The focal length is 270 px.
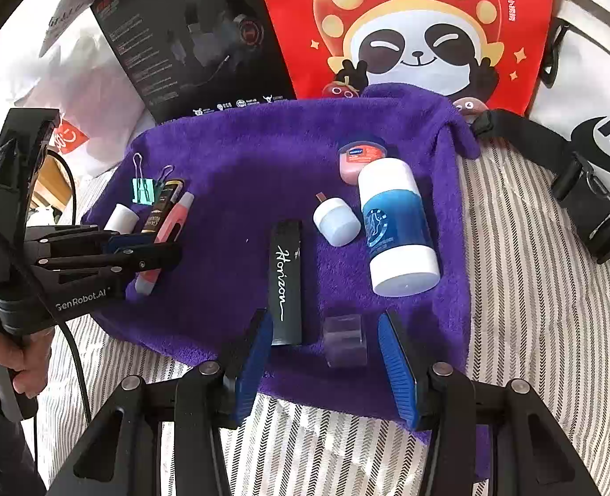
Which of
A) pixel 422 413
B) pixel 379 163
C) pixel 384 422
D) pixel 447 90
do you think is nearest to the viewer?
pixel 422 413

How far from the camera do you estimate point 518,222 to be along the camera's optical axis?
0.486ft

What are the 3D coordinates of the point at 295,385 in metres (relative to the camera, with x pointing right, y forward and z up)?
(-0.005, 0.107, -0.059)

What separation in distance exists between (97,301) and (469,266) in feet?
0.708

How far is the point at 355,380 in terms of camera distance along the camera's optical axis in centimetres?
12.8

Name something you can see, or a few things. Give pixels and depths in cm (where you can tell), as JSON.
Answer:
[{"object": "blue-and-white bottle", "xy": [398, 229], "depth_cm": 12.7}, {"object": "black headset box", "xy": [197, 39], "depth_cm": 19.7}, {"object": "pink tube", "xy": [175, 221], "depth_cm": 19.6}, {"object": "red panda bag", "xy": [409, 21], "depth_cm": 13.7}, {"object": "white USB plug", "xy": [337, 221], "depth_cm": 15.5}, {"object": "small clear cap", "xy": [345, 338]}]

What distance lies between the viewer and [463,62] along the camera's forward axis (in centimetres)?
15.0

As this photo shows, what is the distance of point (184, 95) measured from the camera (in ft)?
0.871

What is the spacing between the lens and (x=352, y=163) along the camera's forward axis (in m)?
0.178

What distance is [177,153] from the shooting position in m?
0.267

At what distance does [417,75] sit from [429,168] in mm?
84

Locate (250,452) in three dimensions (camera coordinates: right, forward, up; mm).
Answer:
(-35, 125, -120)

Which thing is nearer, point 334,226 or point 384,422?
point 384,422

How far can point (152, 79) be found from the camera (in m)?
0.245

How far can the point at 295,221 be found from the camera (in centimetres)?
17.5

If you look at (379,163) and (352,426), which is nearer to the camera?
(352,426)

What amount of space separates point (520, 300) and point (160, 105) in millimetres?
419

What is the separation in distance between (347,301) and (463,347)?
72 mm
